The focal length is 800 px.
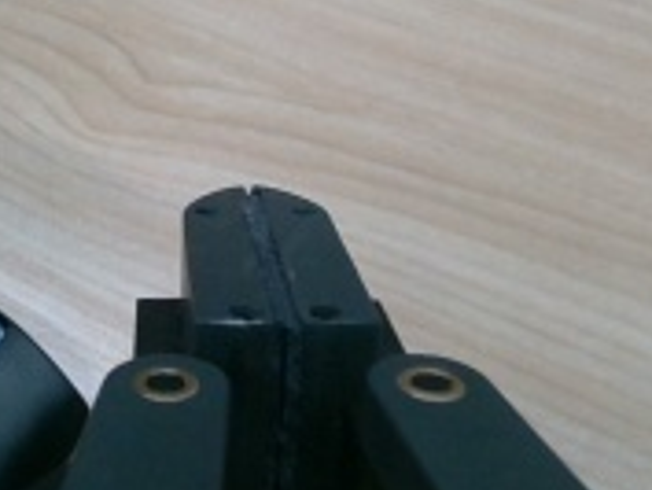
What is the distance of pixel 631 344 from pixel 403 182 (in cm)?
6.7

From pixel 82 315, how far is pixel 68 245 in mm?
23

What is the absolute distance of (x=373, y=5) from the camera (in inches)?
10.58

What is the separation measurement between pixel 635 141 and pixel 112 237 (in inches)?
5.72

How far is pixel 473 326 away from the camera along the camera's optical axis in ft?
0.657

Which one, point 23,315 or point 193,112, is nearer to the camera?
point 23,315

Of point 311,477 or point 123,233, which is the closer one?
point 311,477

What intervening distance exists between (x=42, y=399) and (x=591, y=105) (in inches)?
6.77

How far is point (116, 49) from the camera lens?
0.256 metres

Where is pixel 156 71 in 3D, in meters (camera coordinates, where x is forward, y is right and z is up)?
(0.250, -0.054, 0.055)

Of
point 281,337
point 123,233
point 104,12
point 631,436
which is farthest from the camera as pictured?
point 104,12

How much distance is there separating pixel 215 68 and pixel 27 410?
0.418 feet

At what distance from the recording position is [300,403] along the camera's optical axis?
0.072m

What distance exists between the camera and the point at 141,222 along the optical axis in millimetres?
215

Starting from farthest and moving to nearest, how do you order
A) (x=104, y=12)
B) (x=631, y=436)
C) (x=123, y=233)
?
1. (x=104, y=12)
2. (x=123, y=233)
3. (x=631, y=436)

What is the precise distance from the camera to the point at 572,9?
0.268 meters

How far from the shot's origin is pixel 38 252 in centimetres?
20.7

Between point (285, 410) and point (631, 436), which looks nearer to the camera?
point (285, 410)

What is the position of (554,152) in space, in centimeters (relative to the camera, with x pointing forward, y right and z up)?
(23.3, 6.1, 2.6)

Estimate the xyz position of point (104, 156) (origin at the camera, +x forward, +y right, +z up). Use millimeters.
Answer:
(228, -65, 26)

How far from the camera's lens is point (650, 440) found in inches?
7.33

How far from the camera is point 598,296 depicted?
8.11 inches

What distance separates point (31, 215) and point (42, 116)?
4.0cm
